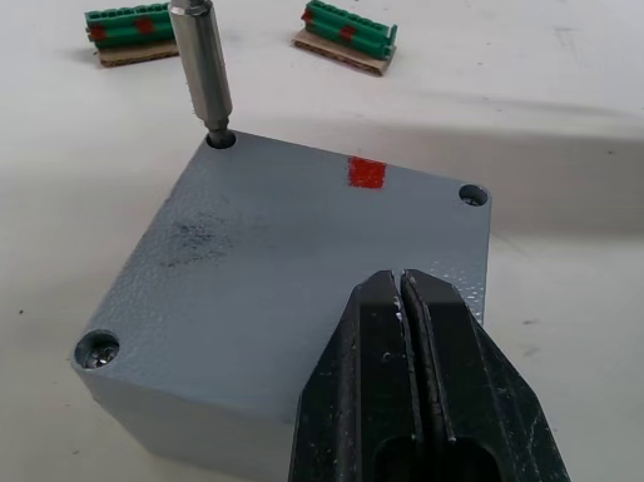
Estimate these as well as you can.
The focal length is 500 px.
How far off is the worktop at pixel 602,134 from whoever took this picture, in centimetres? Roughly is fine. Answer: Its depth is about 23 centimetres.
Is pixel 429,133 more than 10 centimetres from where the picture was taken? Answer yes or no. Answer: yes
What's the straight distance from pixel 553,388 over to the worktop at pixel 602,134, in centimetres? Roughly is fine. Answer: The distance is about 14 centimetres.
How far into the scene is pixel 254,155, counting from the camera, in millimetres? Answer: Looks like 130 millimetres.
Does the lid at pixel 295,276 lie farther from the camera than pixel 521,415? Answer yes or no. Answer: yes
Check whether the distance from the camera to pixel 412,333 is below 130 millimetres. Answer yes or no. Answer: yes
